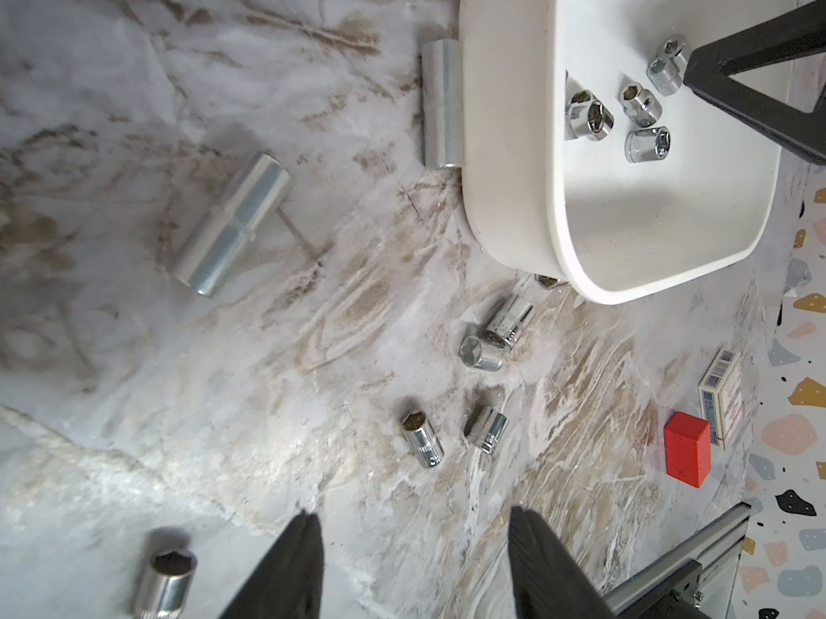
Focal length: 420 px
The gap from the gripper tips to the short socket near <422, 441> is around 10 centimeters.
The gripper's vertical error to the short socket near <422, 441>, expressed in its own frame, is 6 centimeters down.
